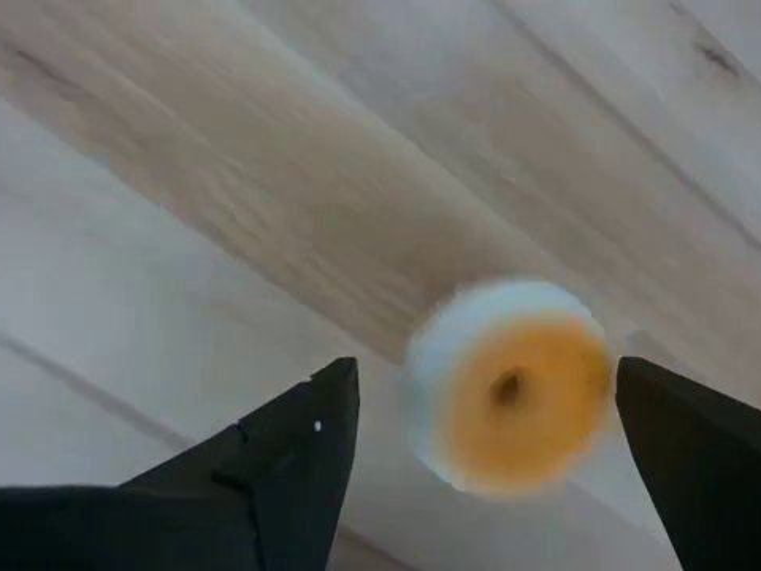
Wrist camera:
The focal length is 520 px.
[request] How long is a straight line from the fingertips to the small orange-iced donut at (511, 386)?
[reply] approx. 0.3 in
